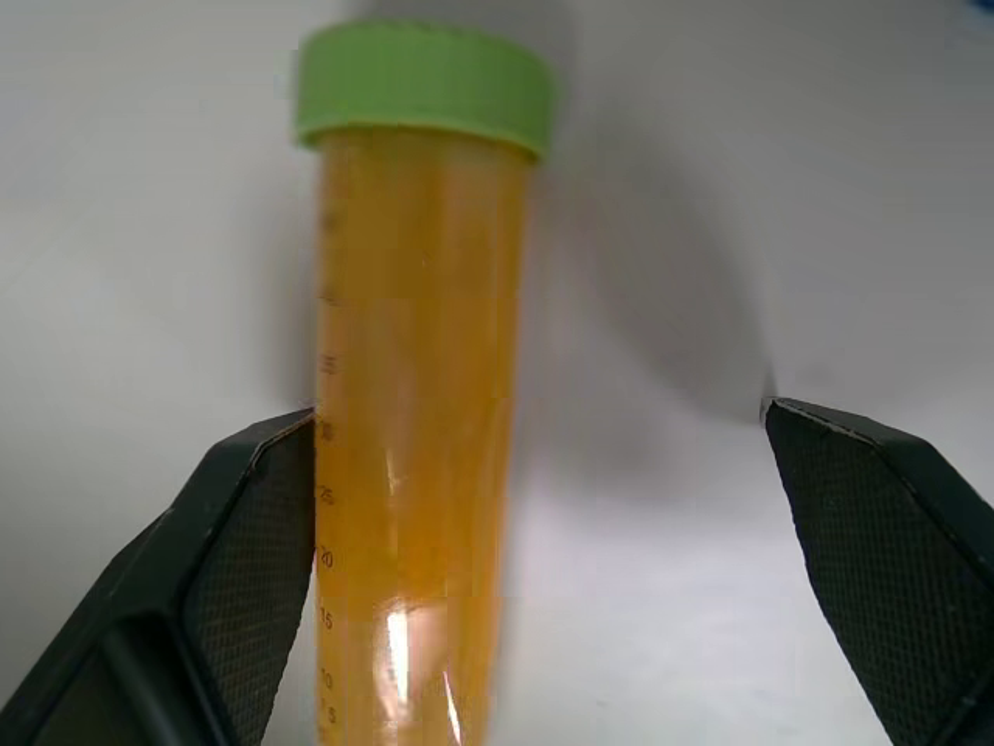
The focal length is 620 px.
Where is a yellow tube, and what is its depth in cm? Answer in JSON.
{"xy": [423, 205], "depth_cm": 7.5}
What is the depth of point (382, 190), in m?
0.076
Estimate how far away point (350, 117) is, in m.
0.074
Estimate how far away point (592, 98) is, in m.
0.097
